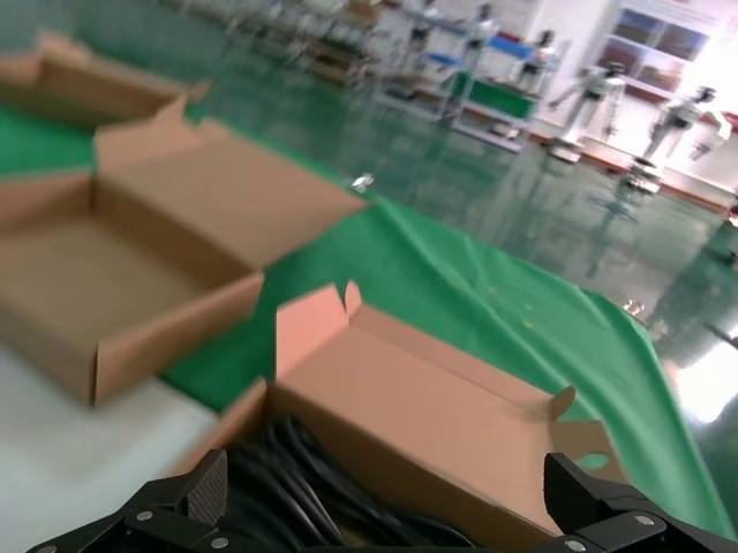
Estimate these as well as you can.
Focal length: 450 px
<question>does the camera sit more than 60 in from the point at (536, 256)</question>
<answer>Yep</answer>
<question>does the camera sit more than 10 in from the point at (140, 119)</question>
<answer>Yep</answer>
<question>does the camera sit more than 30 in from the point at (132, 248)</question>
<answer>Nope</answer>
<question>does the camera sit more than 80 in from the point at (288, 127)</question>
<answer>Yep</answer>
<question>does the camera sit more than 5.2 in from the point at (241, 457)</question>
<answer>Yep</answer>
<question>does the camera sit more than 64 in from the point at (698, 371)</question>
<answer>Yep</answer>
